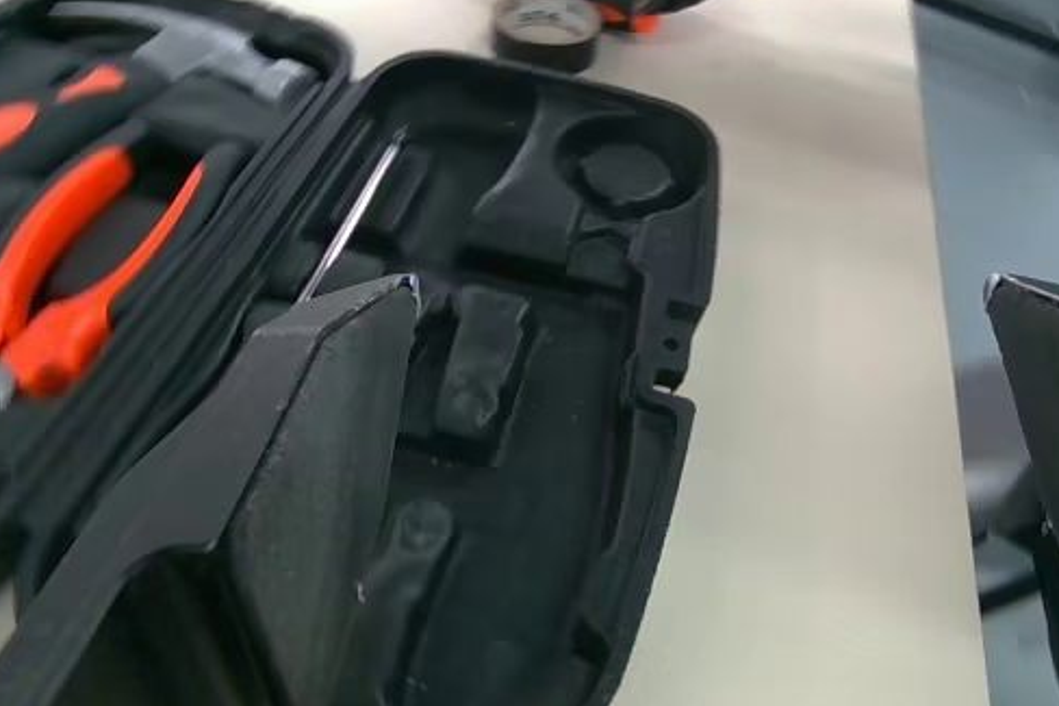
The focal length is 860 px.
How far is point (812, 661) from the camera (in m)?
0.228
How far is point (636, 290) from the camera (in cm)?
28.5
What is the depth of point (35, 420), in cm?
22.1
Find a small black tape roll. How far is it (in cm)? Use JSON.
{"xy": [545, 29], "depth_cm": 39.8}
